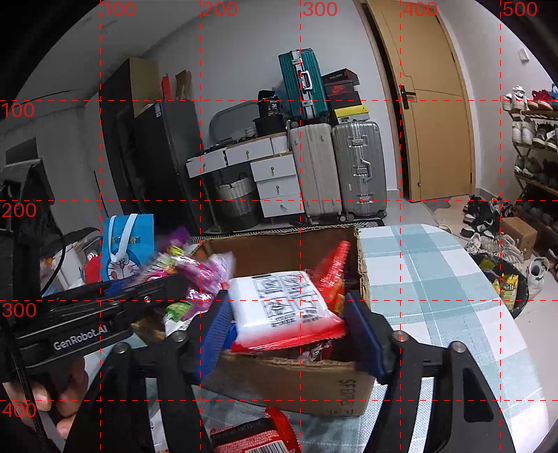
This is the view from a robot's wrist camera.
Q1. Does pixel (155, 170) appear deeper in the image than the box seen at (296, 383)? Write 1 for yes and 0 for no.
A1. 1

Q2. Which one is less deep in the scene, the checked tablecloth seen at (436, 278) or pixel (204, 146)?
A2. checked tablecloth seen at (436, 278)

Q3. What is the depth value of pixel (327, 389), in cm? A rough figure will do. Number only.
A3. 11

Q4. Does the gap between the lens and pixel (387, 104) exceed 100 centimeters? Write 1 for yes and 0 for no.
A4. 1

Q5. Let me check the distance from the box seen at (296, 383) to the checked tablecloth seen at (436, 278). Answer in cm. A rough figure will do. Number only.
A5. 29

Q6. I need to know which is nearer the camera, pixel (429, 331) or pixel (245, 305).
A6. pixel (245, 305)

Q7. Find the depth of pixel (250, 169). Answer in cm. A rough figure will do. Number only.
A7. 229

